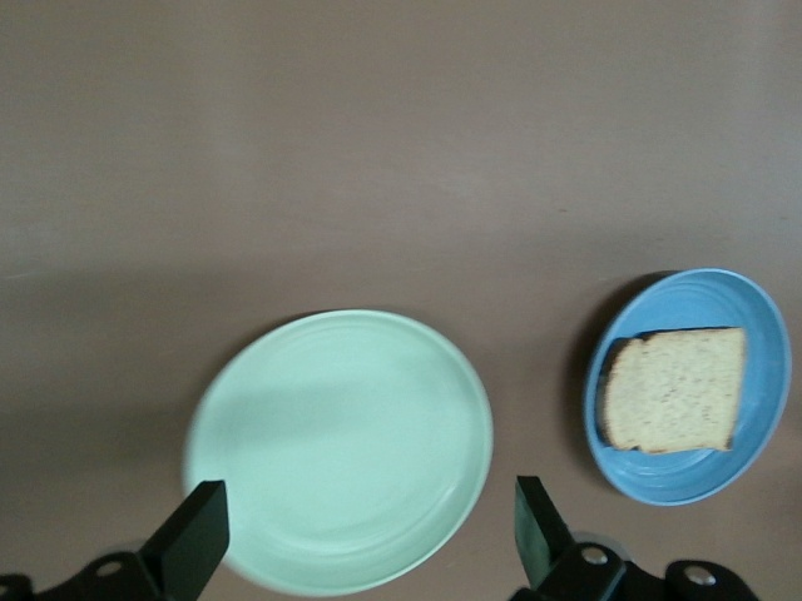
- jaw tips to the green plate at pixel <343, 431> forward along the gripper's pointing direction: 17.1 centimetres
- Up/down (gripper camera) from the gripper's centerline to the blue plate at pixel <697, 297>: up
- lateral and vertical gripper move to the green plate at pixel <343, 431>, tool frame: left 3.2 centimetres, then down 4.0 centimetres
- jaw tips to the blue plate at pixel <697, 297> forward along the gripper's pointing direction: 23.6 centimetres
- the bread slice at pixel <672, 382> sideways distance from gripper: right 22.3 centimetres
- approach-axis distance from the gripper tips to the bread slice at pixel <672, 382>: 22.0 centimetres
